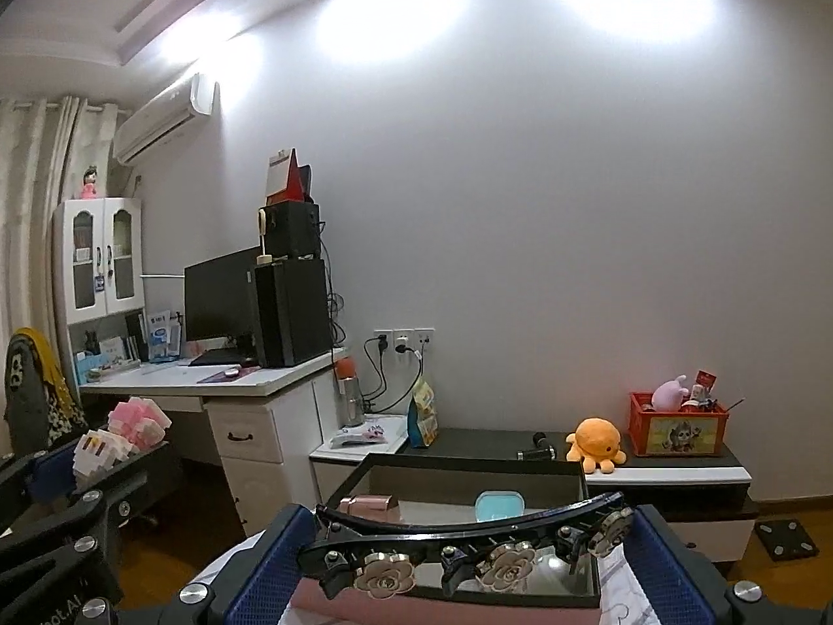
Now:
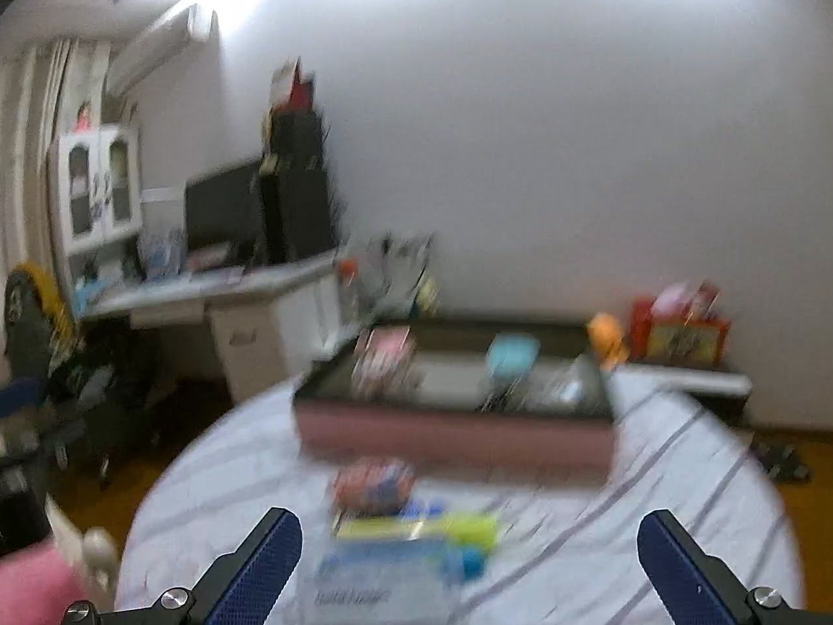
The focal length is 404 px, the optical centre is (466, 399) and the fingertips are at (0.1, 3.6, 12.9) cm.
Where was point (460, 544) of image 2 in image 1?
out of view
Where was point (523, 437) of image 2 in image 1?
[503, 618]
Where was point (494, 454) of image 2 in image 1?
out of view
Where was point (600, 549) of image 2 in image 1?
out of view
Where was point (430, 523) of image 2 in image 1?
out of view
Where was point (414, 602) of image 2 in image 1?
out of view
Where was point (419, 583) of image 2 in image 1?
out of view
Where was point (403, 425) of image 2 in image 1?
[386, 603]
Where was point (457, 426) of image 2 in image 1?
[439, 607]
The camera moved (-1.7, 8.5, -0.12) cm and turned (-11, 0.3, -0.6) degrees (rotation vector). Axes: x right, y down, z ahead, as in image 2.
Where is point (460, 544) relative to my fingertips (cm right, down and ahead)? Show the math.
Same point in image 1: out of view, so can't triangulate
Depth by eye ≈ 23.9 cm
Right of the camera ≈ -0.4 cm
Down from the camera ≈ 9.0 cm
From the fingertips = (right, down, depth) - fingertips = (-0.4, 9.0, 23.9) - (0.1, 3.6, 12.9) = (-0.5, 5.4, 11.0) cm
Is that point where the fingertips would close? no
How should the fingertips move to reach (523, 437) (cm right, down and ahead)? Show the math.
Same point in image 1: (503, 618)
Lens distortion: too large to triangulate
Depth by eye ≈ 30.4 cm
Right of the camera = (x - centre x) × depth / focal length = (523 - 466) × 30.4 / 404 = 4.3 cm
Down from the camera = (y - centre y) × depth / focal length = (437 - 399) × 30.4 / 404 = 2.9 cm
From the fingertips = (right, down, depth) - fingertips = (4.3, 2.9, 30.4) - (0.1, 3.6, 12.9) = (4.2, -0.7, 17.5) cm
Is that point where the fingertips would close? no
